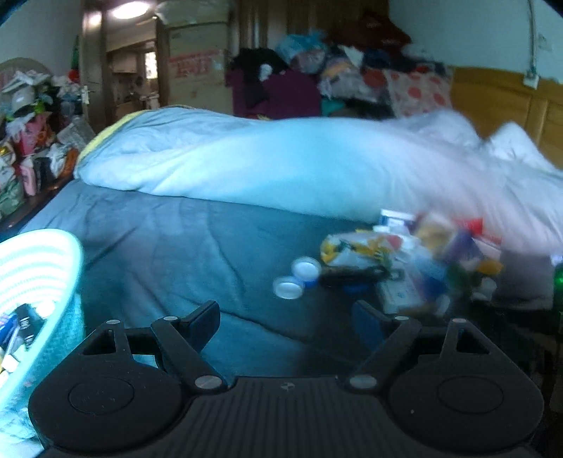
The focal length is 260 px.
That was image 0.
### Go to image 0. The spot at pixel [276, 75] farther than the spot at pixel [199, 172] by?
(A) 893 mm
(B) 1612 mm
(A) 893 mm

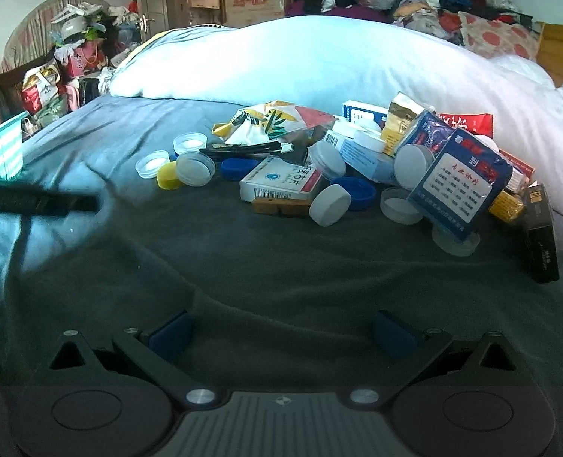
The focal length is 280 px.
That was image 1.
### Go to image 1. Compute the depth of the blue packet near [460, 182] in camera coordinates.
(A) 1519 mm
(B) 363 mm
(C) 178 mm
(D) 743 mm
(C) 178 mm

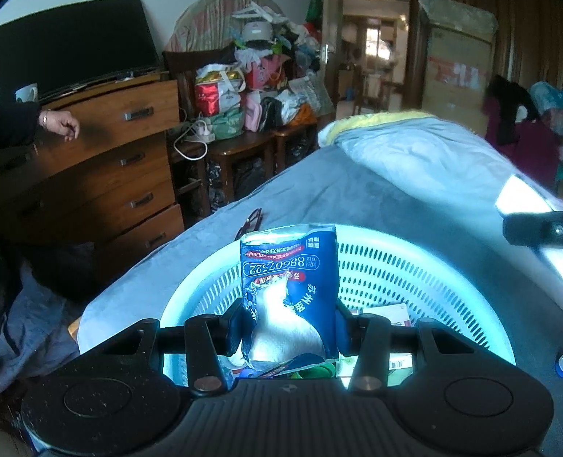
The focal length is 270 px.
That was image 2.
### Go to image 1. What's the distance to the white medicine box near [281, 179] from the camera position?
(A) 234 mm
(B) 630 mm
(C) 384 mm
(A) 234 mm

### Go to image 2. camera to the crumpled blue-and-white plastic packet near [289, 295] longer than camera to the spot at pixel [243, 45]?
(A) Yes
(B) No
(B) No

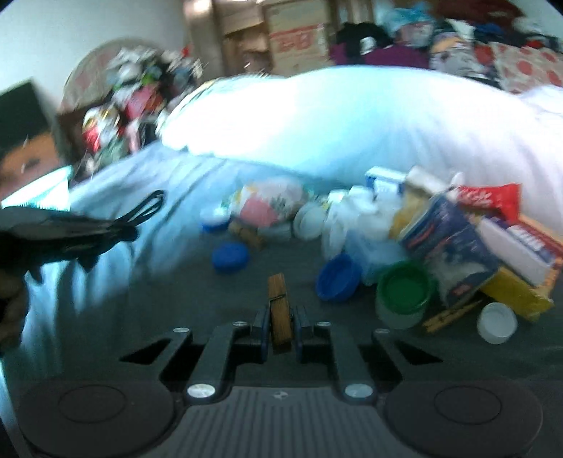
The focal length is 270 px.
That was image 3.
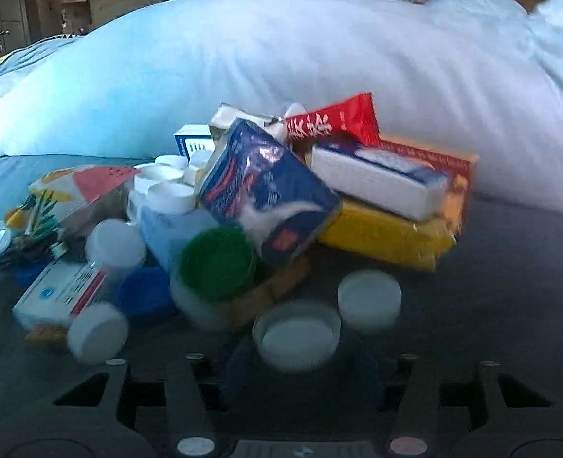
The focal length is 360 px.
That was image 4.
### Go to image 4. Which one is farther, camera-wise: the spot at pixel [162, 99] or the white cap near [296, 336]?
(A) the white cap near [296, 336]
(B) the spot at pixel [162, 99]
(B) the spot at pixel [162, 99]

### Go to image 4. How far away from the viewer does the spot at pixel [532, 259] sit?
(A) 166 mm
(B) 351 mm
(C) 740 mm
(A) 166 mm

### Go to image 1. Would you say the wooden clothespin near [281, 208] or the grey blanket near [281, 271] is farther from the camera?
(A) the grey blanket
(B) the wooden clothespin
(B) the wooden clothespin

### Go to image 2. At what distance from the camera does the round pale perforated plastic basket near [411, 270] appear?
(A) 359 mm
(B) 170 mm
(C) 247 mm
(A) 359 mm

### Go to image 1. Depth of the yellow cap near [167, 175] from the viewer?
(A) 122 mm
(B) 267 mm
(B) 267 mm

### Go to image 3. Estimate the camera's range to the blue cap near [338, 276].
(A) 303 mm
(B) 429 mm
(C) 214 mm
(C) 214 mm

